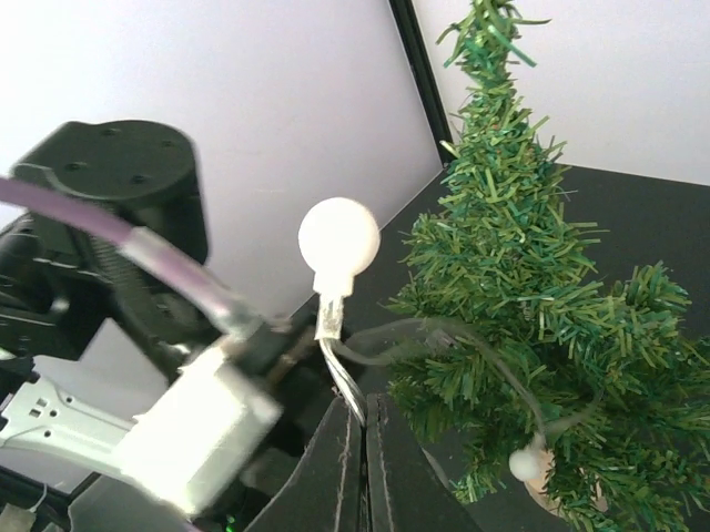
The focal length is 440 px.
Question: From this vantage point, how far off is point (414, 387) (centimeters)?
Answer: around 29.8 cm

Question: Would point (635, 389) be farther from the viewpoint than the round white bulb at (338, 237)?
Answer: yes

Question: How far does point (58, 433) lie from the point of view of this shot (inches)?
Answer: around 15.7 in

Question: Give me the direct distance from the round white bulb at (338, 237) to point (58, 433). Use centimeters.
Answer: around 44.2 cm

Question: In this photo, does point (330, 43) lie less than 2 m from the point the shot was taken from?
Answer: yes

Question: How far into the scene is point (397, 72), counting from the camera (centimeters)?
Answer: around 88.7 cm

